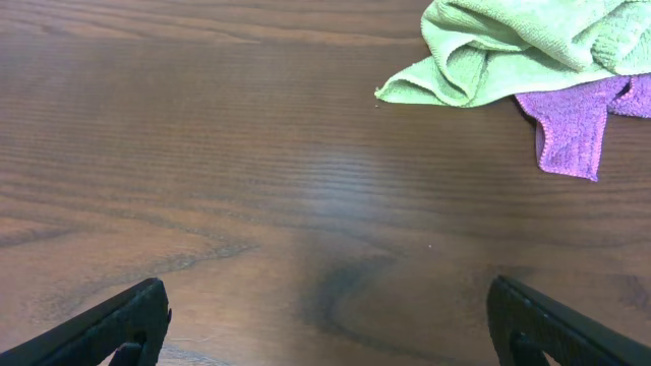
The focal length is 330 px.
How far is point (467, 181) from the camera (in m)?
0.213
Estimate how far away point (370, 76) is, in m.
0.260
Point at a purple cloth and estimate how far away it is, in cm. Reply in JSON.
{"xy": [570, 126], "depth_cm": 20.5}
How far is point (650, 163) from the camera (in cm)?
21.6
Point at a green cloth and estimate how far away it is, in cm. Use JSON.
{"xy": [509, 45], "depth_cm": 22.6}
